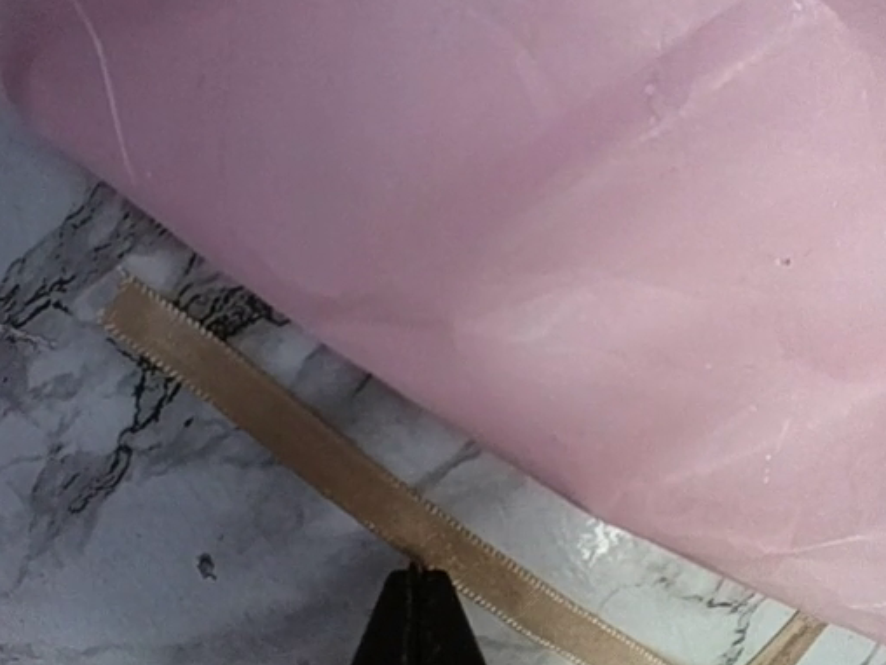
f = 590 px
- gripper centering move for the tan ribbon at (142, 320): Left by 5 cm and up by 4 cm.
- fingertip plane to the tan ribbon at (142, 320): 2 cm.
